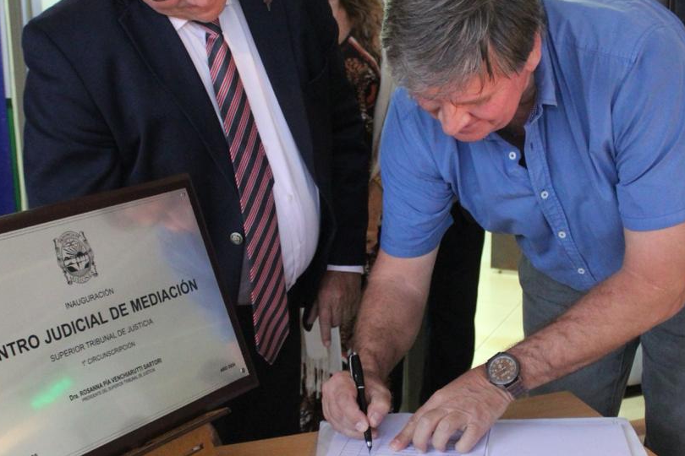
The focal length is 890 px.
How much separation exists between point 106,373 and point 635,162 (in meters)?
0.80

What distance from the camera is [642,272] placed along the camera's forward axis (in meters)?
1.35

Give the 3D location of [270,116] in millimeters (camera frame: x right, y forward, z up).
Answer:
(-133, 1645, 206)

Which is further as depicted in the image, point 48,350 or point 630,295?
point 630,295

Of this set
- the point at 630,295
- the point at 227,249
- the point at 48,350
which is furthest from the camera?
the point at 227,249

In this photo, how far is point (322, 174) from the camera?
1679 mm

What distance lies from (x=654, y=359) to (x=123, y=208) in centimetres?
108

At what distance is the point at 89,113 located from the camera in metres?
1.52

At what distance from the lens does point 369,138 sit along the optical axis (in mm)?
2349

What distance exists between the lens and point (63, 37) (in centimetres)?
151

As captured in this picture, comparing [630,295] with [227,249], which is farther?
[227,249]

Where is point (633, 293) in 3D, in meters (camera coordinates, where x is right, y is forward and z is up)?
(0.45, 1.35, -0.10)

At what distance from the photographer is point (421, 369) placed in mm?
2888

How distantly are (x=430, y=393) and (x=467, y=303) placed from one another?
36 centimetres

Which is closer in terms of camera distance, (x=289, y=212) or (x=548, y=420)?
(x=548, y=420)

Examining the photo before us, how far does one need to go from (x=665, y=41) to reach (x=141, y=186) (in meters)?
0.78

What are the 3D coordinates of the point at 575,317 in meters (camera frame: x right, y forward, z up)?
(0.37, 1.39, -0.14)

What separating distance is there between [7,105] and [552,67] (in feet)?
5.47

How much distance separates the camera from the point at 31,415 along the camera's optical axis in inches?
41.5

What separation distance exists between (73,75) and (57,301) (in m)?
0.55

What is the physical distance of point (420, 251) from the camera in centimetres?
160

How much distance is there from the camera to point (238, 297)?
1660 millimetres

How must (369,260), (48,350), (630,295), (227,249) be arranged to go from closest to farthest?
1. (48,350)
2. (630,295)
3. (227,249)
4. (369,260)
